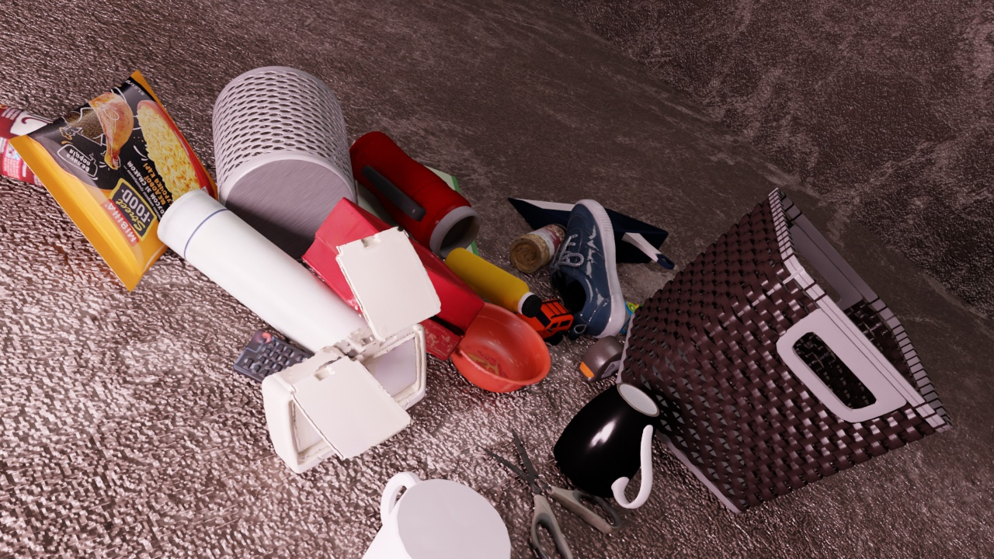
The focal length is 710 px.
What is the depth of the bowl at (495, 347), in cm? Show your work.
Edge pixels: (467, 328), (543, 379)
Physical span ≈ 10.4 cm
Span in pixels = √((543 − 467)² + (379 − 328)²) = 92 px
Depth = focal length × physical span / span in pixels = 710 × 10.4 / 92 = 80.3 cm
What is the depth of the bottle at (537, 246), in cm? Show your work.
Edge pixels: (512, 264), (564, 229)
Physical span ≈ 9.5 cm
Span in pixels = √((564 − 512)² + (264 − 229)²) = 63 px
Depth = focal length × physical span / span in pixels = 710 × 9.5 / 63 = 107.1 cm
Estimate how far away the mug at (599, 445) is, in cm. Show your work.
Edge pixels: (622, 382), (622, 507)
Physical span ≈ 12.8 cm
Span in pixels = 507 − 382 = 125 px
Depth = focal length × physical span / span in pixels = 710 × 12.8 / 125 = 72.7 cm
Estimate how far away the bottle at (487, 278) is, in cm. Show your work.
Edge pixels: (445, 258), (540, 310)
Physical span ≈ 13.6 cm
Span in pixels = √((540 − 445)² + (310 − 258)²) = 108 px
Depth = focal length × physical span / span in pixels = 710 × 13.6 / 108 = 89.4 cm
